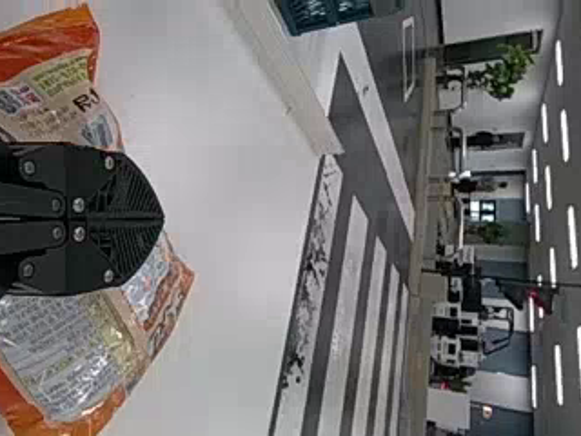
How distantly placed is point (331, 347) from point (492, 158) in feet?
30.906

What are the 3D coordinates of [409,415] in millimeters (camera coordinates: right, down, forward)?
(1807, 3004, 6029)

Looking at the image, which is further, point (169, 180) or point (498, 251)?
point (498, 251)

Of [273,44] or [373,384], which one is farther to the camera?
[373,384]

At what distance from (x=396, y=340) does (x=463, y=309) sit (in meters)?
4.479

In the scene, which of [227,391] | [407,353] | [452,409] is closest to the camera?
[227,391]

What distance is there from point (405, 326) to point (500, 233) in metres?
6.688

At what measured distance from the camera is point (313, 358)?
2.673 metres

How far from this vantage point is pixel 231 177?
0.445m

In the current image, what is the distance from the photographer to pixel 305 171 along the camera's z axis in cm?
63.3

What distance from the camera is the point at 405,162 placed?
5818 mm

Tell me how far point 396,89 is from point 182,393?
5.348 metres

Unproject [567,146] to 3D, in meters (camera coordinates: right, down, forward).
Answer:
(5.606, -1.454, 8.065)

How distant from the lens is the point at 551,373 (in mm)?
9569

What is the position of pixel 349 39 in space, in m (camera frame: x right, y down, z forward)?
(0.492, -1.497, 3.295)

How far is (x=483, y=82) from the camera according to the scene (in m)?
7.856

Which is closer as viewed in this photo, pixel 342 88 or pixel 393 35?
pixel 342 88

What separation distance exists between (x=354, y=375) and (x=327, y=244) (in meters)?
1.454

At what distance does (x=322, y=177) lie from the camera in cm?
276.6

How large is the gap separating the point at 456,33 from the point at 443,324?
6568 mm

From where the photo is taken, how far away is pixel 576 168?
7.428 m

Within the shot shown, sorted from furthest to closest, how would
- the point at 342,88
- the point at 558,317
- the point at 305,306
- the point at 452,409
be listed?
the point at 558,317
the point at 452,409
the point at 342,88
the point at 305,306

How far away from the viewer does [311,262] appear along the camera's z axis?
262.7 cm
